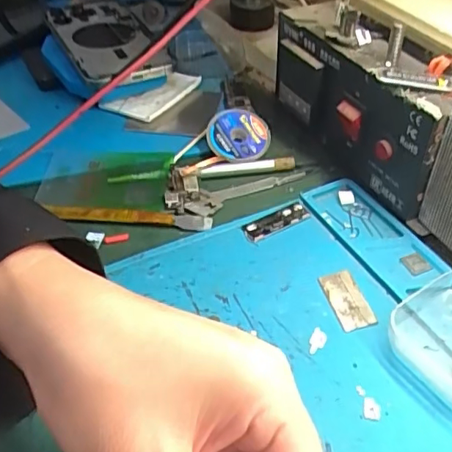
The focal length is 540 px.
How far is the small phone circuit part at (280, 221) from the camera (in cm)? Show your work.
Edge pixels: (245, 235), (305, 208)
Actual span ≈ 4.1 cm
Span in the image = sqrt((305 - 245)^2 + (235 - 208)^2) = 66 px
Distance = focal length * actual span / span in the image = 540 * 4.1 / 66 = 33.5 cm
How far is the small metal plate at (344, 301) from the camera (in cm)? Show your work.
Edge pixels: (333, 273), (362, 328)
Actual span ≈ 3.4 cm
Span in the image = sqrt((362 - 333)^2 + (328 - 273)^2) = 62 px
Distance = focal length * actual span / span in the image = 540 * 3.4 / 62 = 29.6 cm
